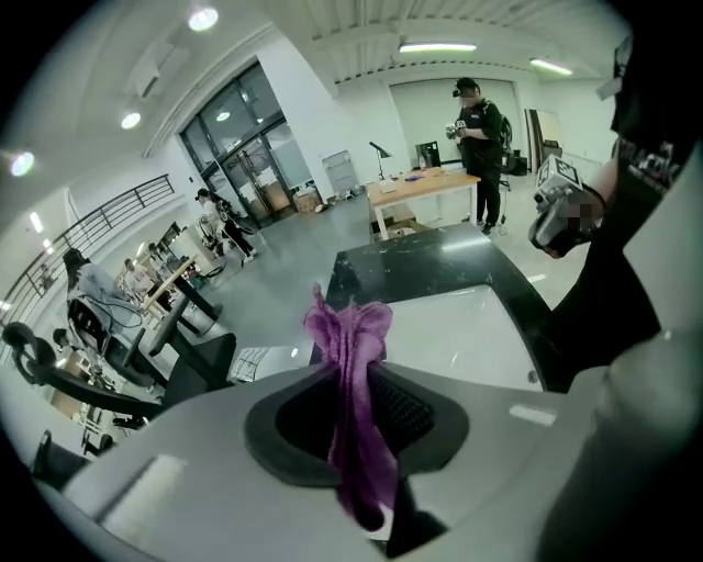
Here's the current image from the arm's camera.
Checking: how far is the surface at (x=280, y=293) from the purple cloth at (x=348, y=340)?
Around 180.8 centimetres.
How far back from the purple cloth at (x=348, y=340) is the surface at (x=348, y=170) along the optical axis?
Around 341.8 centimetres.
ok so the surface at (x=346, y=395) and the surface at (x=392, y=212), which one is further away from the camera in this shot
The surface at (x=392, y=212).
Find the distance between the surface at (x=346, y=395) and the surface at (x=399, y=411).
Around 3.9 centimetres.
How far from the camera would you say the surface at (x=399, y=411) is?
Around 6.9 centimetres.
